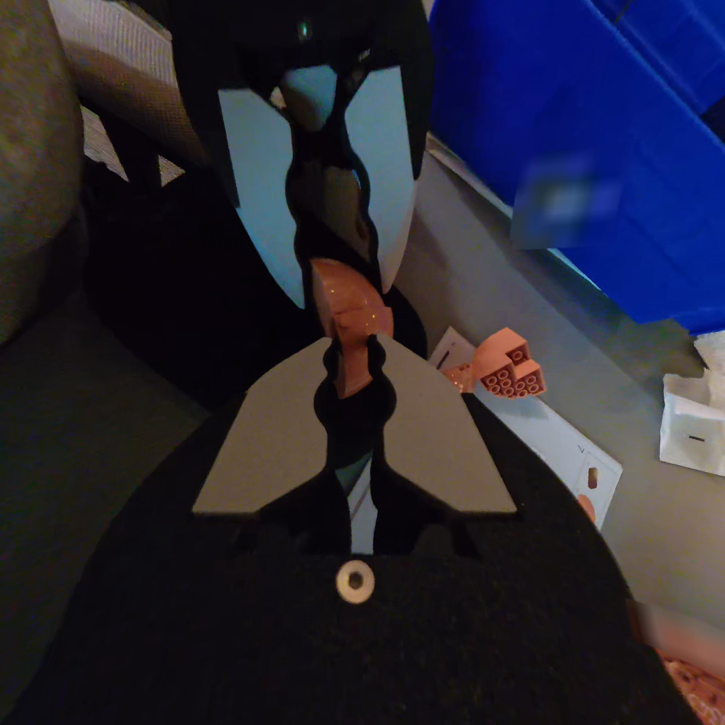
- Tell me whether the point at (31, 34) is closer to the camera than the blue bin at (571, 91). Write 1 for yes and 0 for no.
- 1
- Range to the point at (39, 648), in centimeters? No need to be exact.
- The point at (39, 648) sits about 13 centimeters away.
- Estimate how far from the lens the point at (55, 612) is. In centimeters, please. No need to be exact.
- Depth: 14 centimeters.
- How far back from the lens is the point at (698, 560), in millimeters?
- Roughly 253 millimeters from the viewpoint.
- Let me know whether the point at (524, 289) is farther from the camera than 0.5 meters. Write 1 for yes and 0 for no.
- 0
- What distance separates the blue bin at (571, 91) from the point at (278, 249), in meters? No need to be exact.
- Estimated: 0.18 meters.
